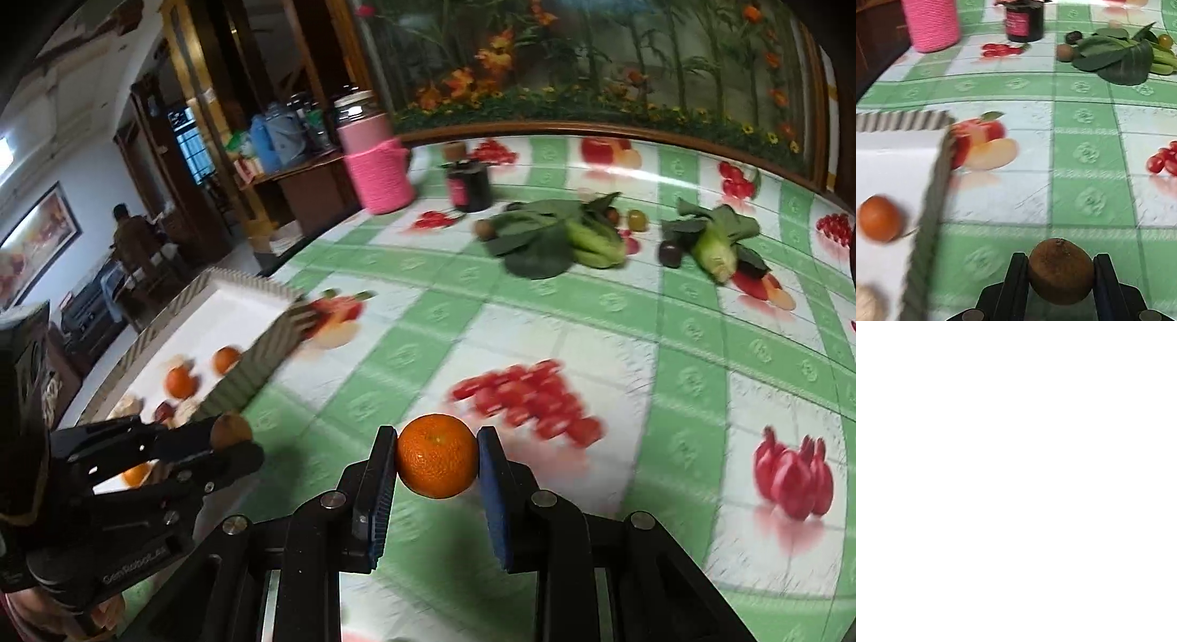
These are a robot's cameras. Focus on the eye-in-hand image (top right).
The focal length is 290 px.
The span of the brown kiwi at (1060, 271) from edge to edge is 2.5 cm.
Of the dark jar at (1023, 20) and the brown kiwi at (1060, 271), nearest the camera position is the brown kiwi.
The 3D distance between the brown kiwi at (1060, 271) and the dark jar at (1023, 20) comes to 36.3 cm.
